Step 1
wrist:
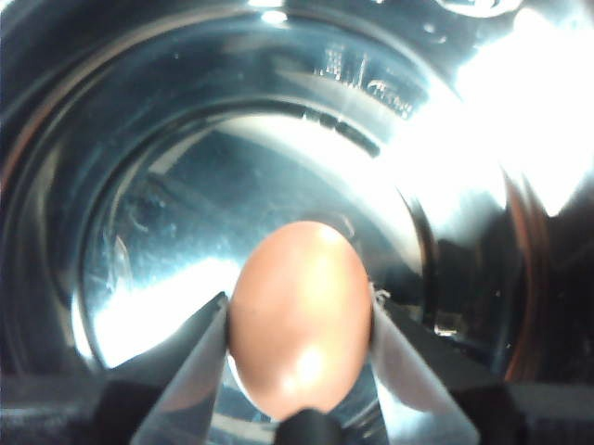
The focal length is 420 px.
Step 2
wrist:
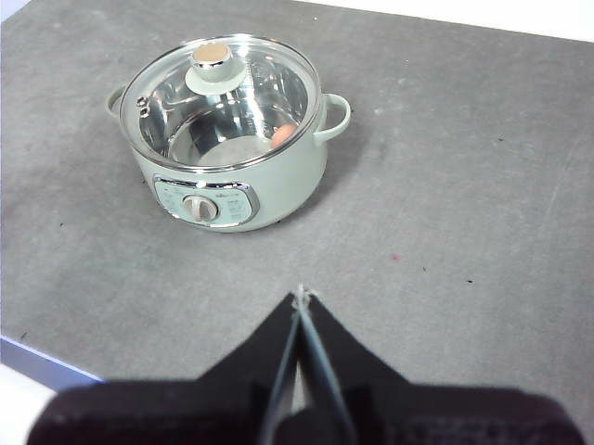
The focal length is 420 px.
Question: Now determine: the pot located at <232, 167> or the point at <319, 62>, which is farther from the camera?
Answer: the point at <319, 62>

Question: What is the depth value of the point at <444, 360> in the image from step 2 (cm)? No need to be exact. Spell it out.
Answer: forty-four centimetres

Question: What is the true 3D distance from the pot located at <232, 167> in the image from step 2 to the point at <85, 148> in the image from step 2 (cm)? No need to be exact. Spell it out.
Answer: thirty-four centimetres

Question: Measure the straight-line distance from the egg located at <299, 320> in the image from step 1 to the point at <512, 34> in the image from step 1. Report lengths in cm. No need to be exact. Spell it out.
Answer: nine centimetres

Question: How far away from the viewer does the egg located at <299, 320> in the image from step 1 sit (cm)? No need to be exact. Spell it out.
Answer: eleven centimetres

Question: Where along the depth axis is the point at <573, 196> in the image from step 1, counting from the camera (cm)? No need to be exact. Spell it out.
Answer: eleven centimetres

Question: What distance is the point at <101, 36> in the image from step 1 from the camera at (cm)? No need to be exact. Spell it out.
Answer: thirteen centimetres

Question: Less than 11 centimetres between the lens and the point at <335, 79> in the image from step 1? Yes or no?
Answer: no

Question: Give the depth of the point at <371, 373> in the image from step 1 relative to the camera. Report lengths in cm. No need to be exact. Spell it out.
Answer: sixteen centimetres

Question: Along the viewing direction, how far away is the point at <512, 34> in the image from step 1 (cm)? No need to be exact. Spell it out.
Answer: ten centimetres

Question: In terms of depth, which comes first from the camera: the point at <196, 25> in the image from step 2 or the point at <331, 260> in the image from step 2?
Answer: the point at <331, 260> in the image from step 2

